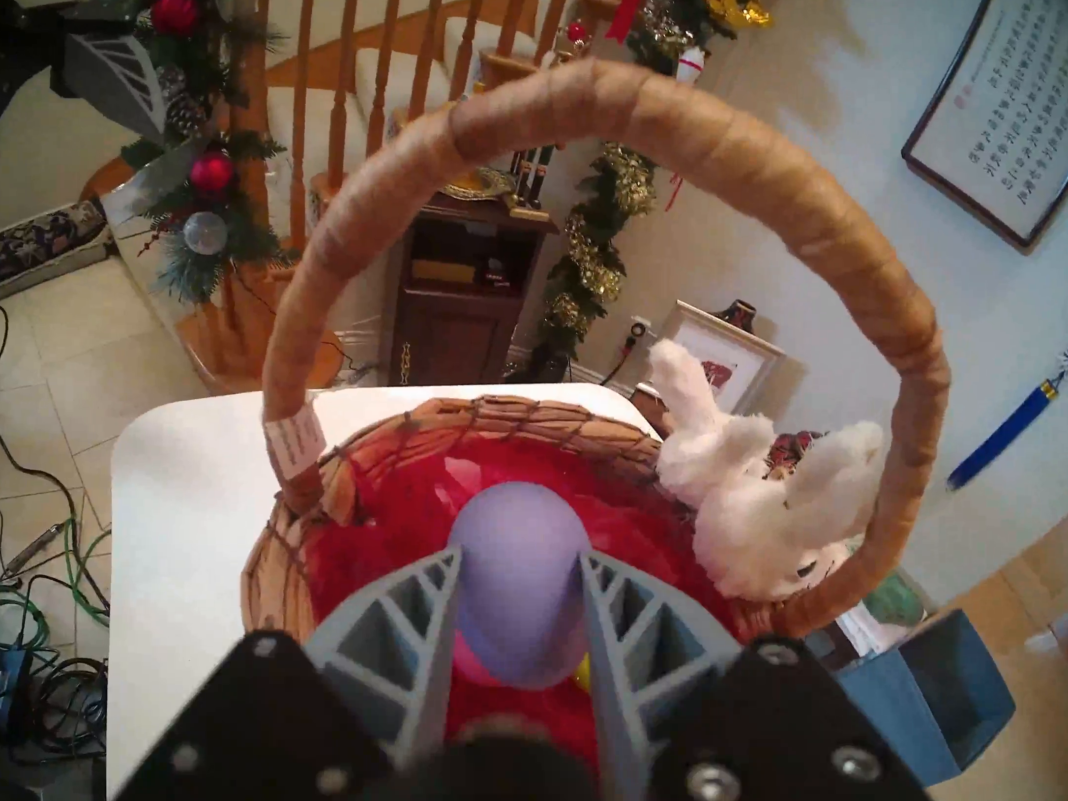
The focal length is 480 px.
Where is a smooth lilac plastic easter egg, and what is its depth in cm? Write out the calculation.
Position in the image: (517, 585)
Opposite edges: (512, 687), (522, 482)
Apparent size = sqrt((522 - 512)**2 + (687 - 482)**2) = 205 px
Physical size ~ 5.3 cm
Distance = focal length * physical size / apparent size = 480 * 5.3 / 205 = 12.4 cm
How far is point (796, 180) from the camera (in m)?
0.076
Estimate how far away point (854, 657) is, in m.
0.987
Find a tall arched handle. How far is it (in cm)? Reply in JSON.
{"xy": [681, 122], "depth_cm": 7.4}
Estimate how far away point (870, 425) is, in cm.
15.0
